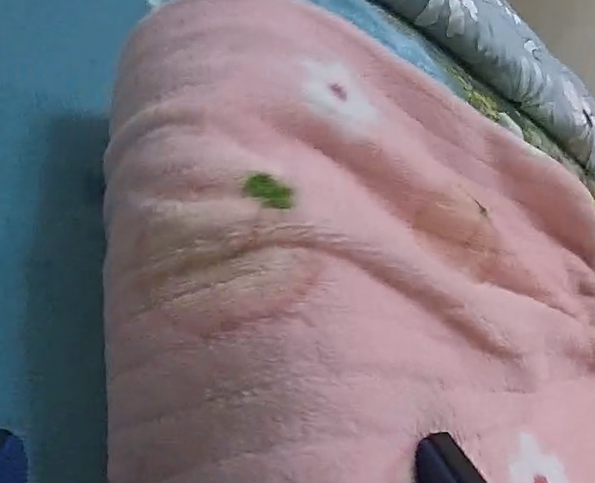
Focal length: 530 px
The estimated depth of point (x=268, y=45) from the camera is 164 millimetres.
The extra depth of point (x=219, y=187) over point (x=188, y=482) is 30 millimetres.
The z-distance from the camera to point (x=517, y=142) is 243 millimetres.
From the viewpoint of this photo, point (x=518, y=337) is 163 millimetres away.
